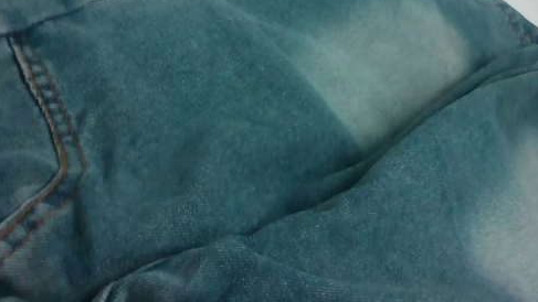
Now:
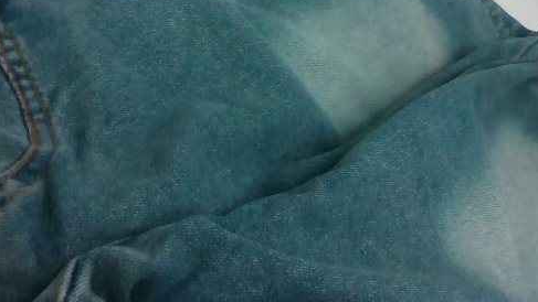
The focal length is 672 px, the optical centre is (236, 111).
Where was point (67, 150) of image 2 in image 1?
[95, 172]
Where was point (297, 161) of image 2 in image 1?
[320, 176]
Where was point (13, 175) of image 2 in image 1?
[44, 199]
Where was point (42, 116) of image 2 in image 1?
[70, 138]
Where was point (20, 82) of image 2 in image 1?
[49, 105]
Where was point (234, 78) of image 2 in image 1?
[256, 96]
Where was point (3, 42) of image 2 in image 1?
[32, 67]
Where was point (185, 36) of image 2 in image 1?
[206, 56]
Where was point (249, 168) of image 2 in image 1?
[272, 184]
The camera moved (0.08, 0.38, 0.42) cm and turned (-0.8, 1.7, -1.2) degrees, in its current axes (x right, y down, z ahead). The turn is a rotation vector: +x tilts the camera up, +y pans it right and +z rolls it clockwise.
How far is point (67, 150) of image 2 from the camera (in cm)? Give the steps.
In image 1: (95, 172)
Lens distortion: small
Without the rotation = (95, 172) rotated by (0.8, -1.7, 1.2) degrees = (73, 160)
Shift in y = 160 - 150 = 10 px
Pixels from centre = 160 - 111 = 49 px
Depth = (focal length * move down - pixels from centre * move ahead) / shift = (672 * 0.38 - 49 * 0.42) / 10 = (255.36 - 20.58) / 10 = 234.78 / 10 = 23.5 cm
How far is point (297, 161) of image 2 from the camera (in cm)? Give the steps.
In image 1: (320, 176)
Lens distortion: small
Without the rotation = (320, 176) rotated by (0.8, -1.7, 1.2) degrees = (298, 168)
Shift in y = 168 - 161 = 7 px, too small to triangulate
Depth ~ 29.2 cm
